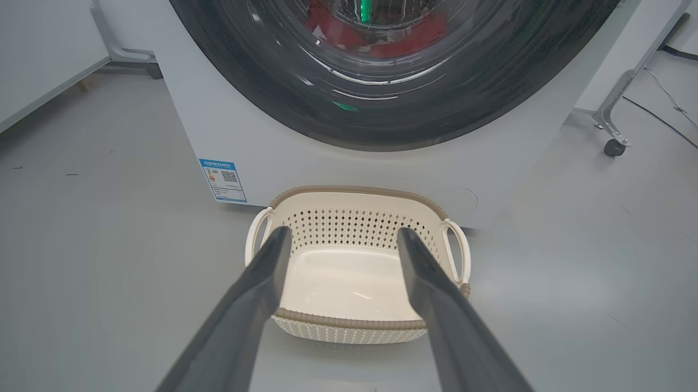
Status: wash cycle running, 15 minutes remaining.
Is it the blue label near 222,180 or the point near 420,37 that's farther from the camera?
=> The more distant is the blue label.
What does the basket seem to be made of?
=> It seems to be made of plastic.
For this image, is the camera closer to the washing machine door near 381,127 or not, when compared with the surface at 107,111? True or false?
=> true
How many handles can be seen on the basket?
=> Two handles
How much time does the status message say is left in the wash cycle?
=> 15 minutes
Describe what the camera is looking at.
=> A cream basket with a brown rim sits on a grey floor in front of a white washing machine with a dark round door. Two dark gripper fingers reach in from the bottom of the view. Parts of wheeled stands or furniture show near the upper corners.
